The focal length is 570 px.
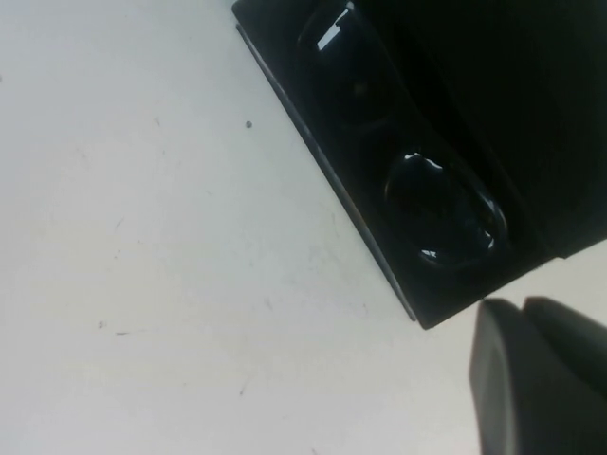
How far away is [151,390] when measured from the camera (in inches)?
11.48

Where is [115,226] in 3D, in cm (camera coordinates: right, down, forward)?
(-9.6, -0.7, 29.8)

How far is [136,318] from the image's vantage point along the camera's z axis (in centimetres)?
29.4

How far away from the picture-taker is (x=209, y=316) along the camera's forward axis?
0.954 feet

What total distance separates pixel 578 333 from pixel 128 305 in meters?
0.24

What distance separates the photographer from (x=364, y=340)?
0.28 m

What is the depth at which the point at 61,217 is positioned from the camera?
0.991ft

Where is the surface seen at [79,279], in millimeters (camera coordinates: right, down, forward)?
(-115, 20, 299)

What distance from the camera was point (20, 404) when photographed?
298 mm

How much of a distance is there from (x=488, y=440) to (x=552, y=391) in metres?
0.03

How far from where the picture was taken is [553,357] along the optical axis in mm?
92

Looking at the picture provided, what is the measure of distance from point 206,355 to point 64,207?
10.8cm

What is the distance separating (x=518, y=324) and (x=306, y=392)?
19.5 centimetres

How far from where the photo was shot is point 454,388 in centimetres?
27.9

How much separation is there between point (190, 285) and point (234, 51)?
0.12m

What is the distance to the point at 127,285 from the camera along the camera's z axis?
0.30m

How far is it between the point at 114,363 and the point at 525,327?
0.788 feet

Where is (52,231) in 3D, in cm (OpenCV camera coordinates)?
(-13.0, -0.4, 30.2)
